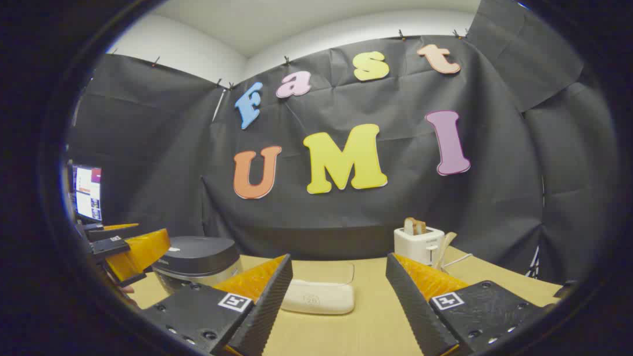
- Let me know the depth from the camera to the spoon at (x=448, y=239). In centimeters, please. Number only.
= 36.6
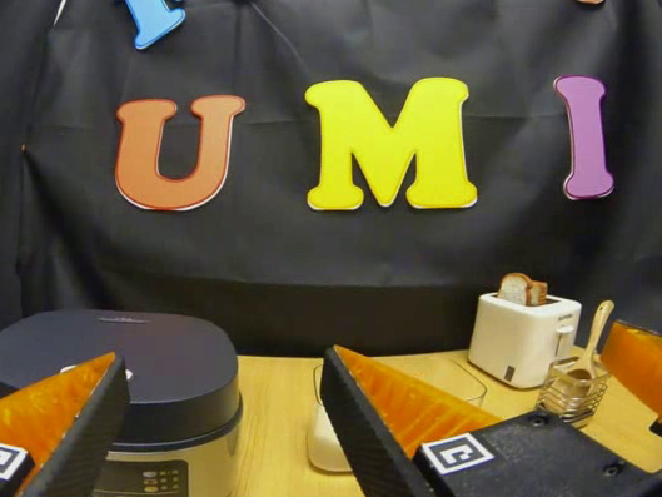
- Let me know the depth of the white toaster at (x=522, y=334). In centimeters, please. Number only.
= 55.8
